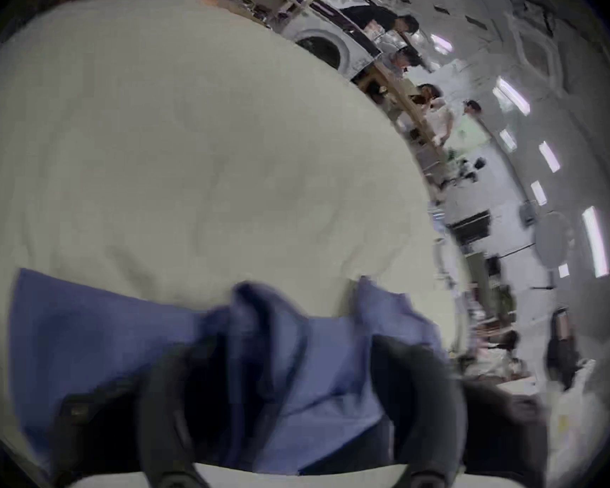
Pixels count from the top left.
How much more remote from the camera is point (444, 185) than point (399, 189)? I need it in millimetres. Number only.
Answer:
2903
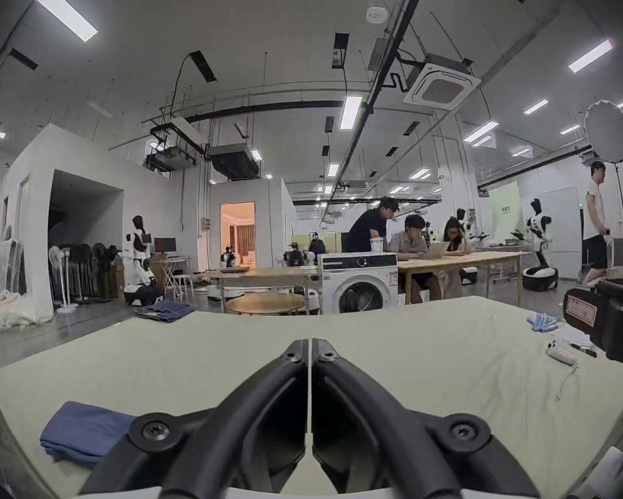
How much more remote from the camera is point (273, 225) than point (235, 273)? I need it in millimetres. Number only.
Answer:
4805
